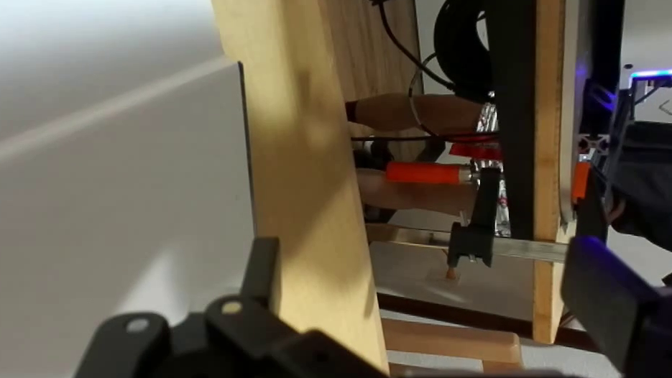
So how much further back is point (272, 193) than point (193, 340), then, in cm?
Approximately 26.8cm.
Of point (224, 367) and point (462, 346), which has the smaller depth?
Point (224, 367).
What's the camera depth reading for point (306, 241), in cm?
Approximately 42.4cm.
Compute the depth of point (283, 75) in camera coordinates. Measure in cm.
Approximately 38.0cm.
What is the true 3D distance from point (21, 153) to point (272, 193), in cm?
Approximately 19.6cm.
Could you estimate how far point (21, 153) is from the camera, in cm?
Approximately 19.7cm.
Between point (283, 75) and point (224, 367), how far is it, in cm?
Approximately 29.4cm.
